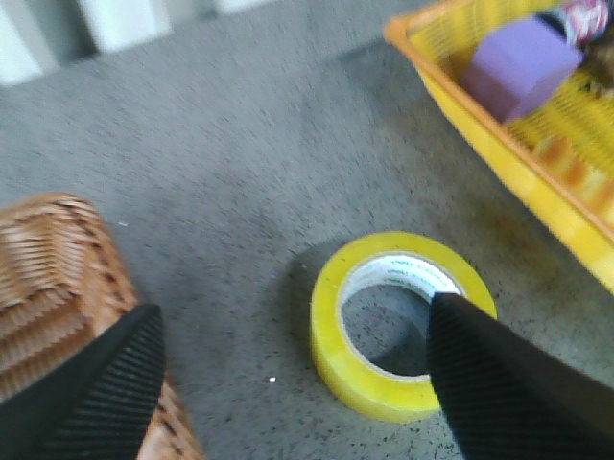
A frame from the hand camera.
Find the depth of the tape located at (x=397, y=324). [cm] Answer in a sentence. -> The tape located at (x=397, y=324) is at a depth of 33.5 centimeters.
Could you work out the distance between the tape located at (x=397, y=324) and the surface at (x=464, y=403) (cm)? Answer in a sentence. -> The distance from the tape located at (x=397, y=324) to the surface at (x=464, y=403) is 24.9 centimeters.
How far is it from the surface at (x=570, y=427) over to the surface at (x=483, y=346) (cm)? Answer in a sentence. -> The actual distance between the surface at (x=570, y=427) and the surface at (x=483, y=346) is close to 2.3 centimeters.
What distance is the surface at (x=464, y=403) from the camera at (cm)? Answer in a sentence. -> The camera is separated from the surface at (x=464, y=403) by 9.2 centimeters.
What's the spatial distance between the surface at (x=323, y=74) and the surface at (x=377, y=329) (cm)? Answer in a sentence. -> A string stretched from the surface at (x=323, y=74) to the surface at (x=377, y=329) would measure 26.3 centimeters.
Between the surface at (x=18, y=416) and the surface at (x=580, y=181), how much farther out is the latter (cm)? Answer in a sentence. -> Along the optical axis, the surface at (x=580, y=181) lies beyond the surface at (x=18, y=416) by 27.9 centimeters.
